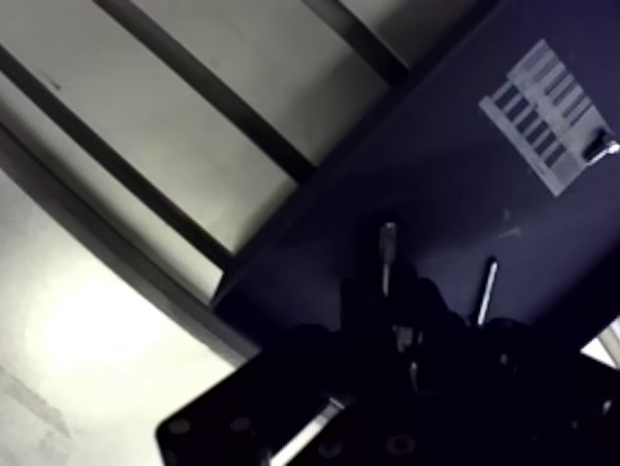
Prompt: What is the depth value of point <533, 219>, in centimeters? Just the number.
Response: 17.3

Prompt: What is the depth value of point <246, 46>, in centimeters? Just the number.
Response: 15.8

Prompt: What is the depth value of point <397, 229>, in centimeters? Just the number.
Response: 17.7

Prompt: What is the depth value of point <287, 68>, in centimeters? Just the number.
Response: 16.1

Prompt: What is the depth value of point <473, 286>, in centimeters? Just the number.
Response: 18.6

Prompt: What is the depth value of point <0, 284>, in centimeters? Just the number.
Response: 18.8

